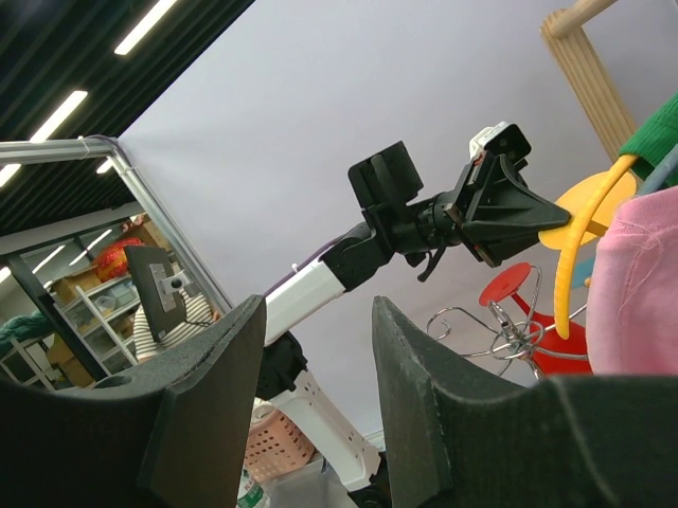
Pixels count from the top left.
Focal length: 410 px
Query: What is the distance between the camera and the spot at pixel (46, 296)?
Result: 4.055 m
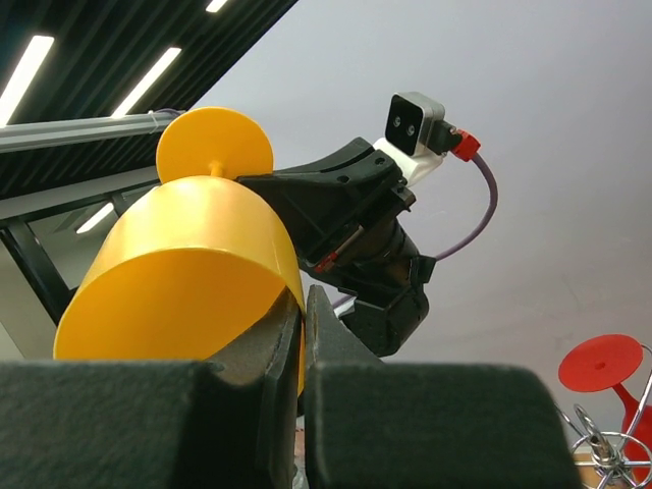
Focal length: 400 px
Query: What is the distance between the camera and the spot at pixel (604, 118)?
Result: 0.569 m
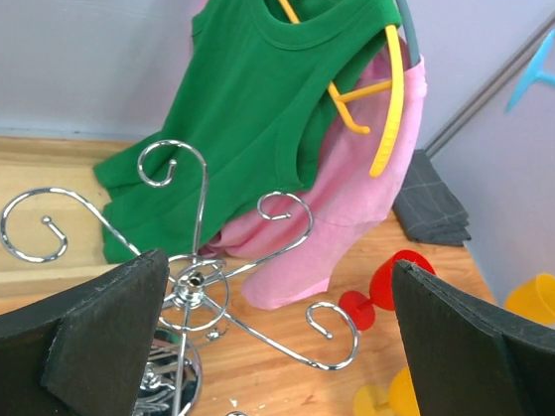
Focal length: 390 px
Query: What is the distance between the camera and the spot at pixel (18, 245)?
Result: 0.546 m
